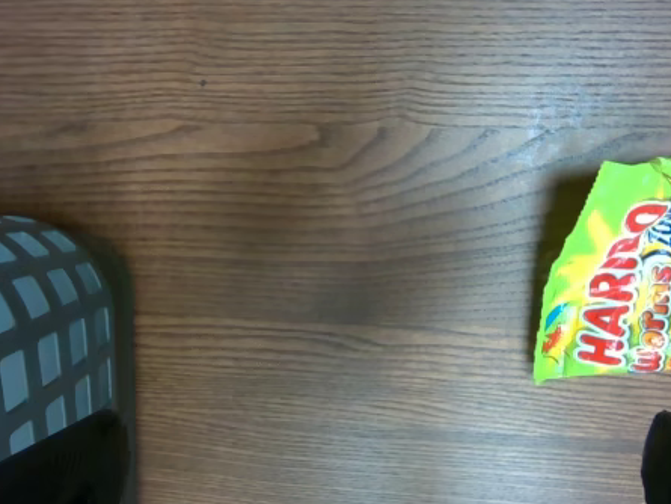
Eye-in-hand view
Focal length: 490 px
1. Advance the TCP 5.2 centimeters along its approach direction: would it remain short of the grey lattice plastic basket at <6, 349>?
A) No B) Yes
B)
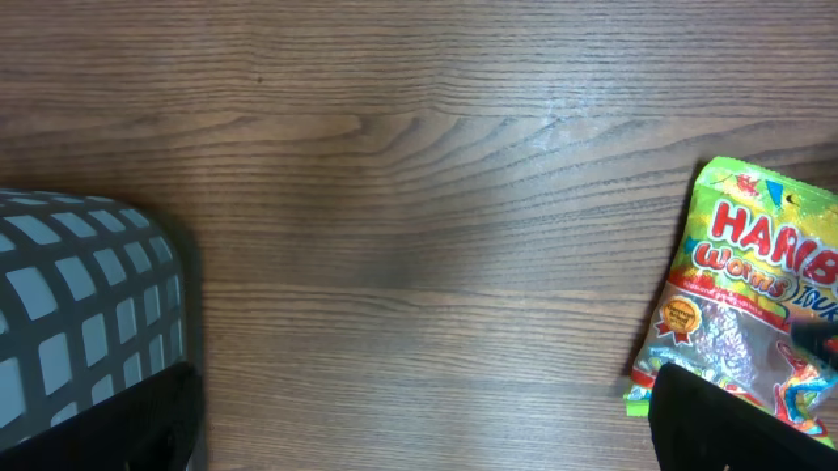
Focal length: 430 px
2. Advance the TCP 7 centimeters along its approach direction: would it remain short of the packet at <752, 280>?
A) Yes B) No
A)
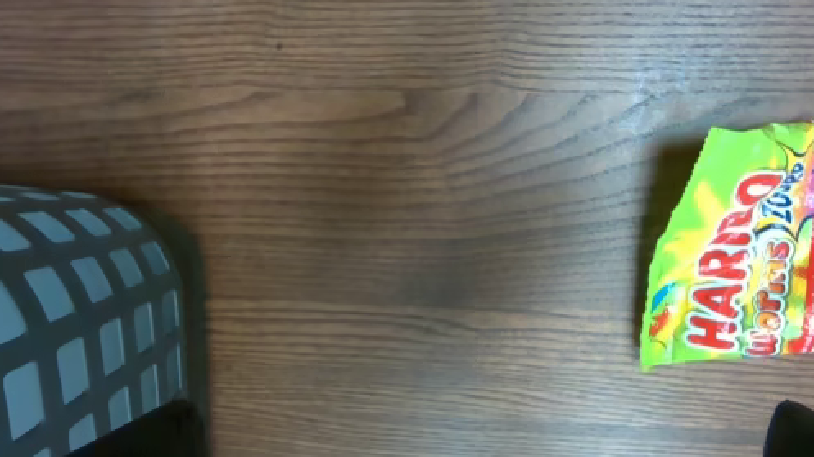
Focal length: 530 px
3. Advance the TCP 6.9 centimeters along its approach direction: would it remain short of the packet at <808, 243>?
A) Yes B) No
A)
